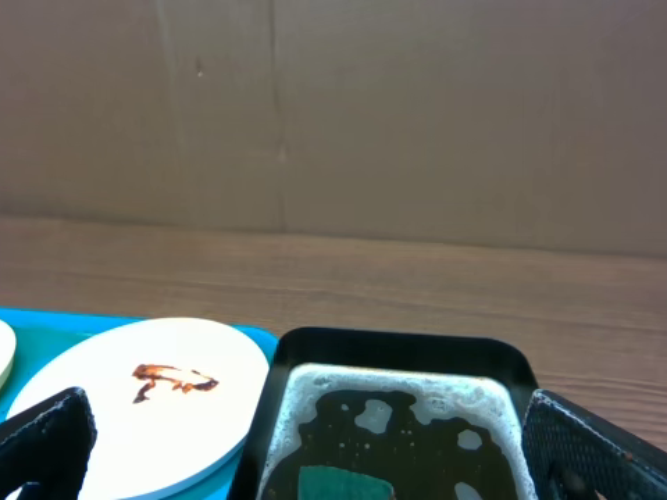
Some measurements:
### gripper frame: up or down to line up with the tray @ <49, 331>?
down

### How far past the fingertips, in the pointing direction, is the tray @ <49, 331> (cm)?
29.2

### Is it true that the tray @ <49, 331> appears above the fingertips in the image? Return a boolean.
True

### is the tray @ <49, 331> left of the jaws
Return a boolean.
True

